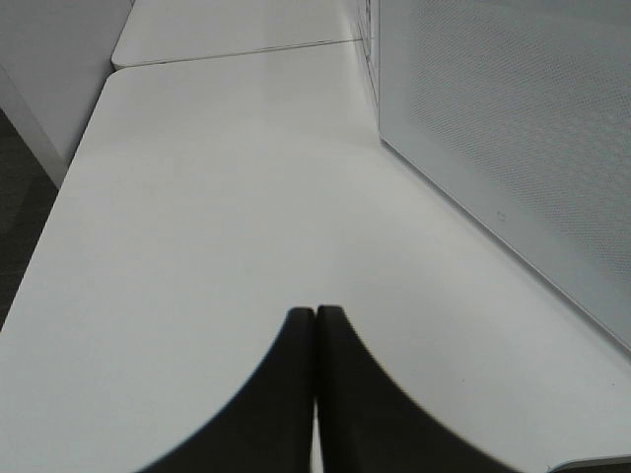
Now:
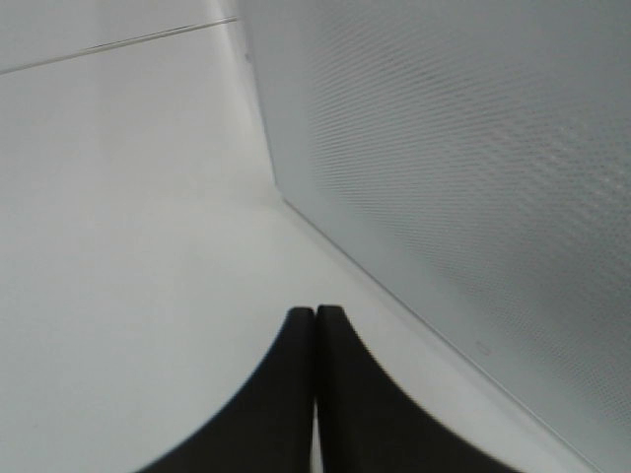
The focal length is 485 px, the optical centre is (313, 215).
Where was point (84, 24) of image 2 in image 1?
[256, 34]
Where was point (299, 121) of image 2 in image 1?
[402, 69]
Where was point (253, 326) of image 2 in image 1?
[351, 210]
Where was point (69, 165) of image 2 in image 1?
[240, 113]
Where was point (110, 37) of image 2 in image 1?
[274, 43]
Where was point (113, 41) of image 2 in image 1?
[275, 46]
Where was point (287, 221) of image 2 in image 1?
[381, 157]
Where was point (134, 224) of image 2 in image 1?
[279, 148]
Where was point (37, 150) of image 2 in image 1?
[221, 103]
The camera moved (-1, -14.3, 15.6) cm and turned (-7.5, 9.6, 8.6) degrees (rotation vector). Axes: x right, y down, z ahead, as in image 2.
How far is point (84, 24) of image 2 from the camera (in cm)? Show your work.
In image 1: (256, 34)
Lens distortion: small
Corrected for the turn = (256, 34) rotated by (7.5, -9.6, -8.6) degrees = (130, -33)
Disparity in y = -33 − 24 = -57 px
Pixels from centre = -33 − 215 = -248 px
Depth = (focal length × move down − pixels from centre × move ahead) ÷ disparity = (485 × (-14.3) − (-248) × 15.6) ÷ (-57) = (-6935.5 − (-3868.8)) ÷ (-57) = -3066.7 ÷ (-57) = 53.8 cm
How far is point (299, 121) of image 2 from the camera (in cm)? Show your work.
In image 1: (402, 69)
Lens distortion: small
Corrected for the turn = (402, 69) rotated by (7.5, -9.6, -8.6) degrees = (294, -7)
Disparity in y = -7 − 121 = -128 px
Pixels from centre = -7 − 215 = -222 px
Depth = (focal length × move down − pixels from centre × move ahead) ÷ disparity = (485 × (-14.3) − (-222) × 15.6) ÷ (-128) = (-6935.5 − (-3463.2)) ÷ (-128) = -3472.3 ÷ (-128) = 27.1 cm
